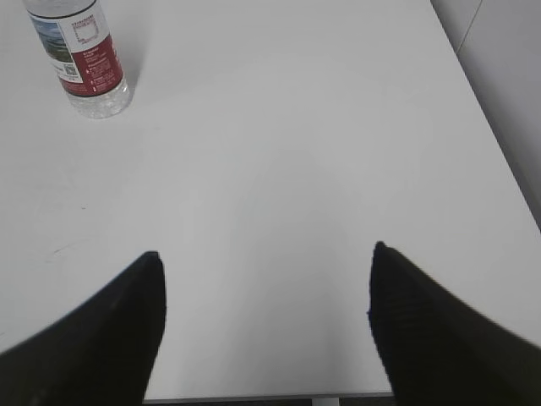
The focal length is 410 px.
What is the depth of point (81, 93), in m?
0.428
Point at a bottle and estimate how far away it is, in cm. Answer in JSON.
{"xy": [72, 29], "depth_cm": 37.4}
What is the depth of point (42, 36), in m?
0.380
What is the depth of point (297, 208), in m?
0.398
